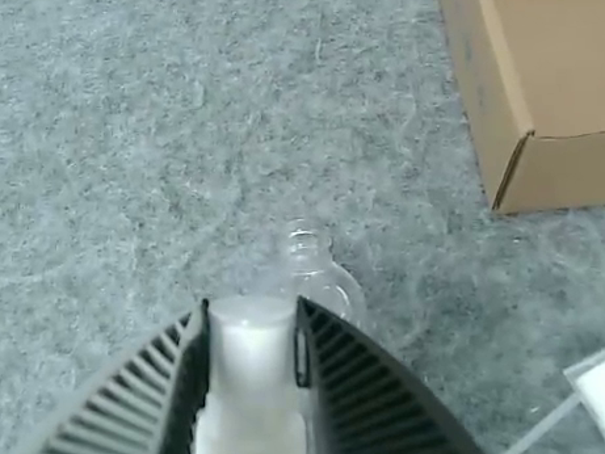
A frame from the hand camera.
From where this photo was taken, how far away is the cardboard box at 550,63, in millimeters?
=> 298 mm
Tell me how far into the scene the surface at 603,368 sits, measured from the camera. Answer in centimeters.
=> 18.8 cm
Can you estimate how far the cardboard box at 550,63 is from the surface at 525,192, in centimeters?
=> 9.8 cm
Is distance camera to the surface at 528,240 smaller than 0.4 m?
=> Yes
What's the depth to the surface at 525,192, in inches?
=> 9.3 in
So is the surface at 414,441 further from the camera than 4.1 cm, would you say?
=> Yes
